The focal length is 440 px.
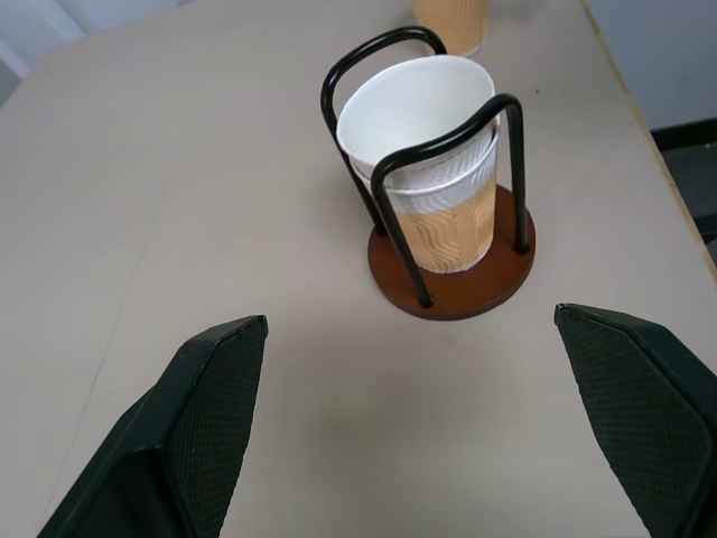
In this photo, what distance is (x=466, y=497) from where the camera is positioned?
0.660 ft

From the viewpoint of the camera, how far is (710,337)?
211 mm

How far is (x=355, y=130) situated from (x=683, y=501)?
0.602ft

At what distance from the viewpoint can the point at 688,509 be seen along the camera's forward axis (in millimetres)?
63

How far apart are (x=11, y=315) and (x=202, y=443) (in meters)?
0.395

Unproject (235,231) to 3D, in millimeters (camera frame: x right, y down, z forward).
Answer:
(-92, -30, 330)

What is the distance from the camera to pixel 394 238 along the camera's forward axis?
0.208m

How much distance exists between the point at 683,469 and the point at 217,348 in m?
0.075

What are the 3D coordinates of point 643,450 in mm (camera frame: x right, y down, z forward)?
(48, 30, 73)

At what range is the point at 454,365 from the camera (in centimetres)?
23.5

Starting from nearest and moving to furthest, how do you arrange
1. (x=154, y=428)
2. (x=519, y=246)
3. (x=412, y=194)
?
1. (x=154, y=428)
2. (x=412, y=194)
3. (x=519, y=246)

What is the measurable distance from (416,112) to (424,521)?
0.642ft

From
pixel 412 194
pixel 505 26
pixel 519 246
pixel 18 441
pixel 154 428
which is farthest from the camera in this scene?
pixel 505 26

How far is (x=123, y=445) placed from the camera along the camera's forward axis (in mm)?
59

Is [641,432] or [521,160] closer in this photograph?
[641,432]

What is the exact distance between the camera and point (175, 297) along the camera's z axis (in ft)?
1.039

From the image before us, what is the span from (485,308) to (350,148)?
0.114 meters

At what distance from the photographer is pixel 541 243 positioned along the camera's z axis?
10.08 inches

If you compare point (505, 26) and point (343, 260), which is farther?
point (505, 26)

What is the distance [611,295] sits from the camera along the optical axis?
23.1cm

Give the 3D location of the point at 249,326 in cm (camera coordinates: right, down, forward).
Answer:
(-2.3, 1.2, 9.5)

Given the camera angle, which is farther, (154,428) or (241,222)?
(241,222)
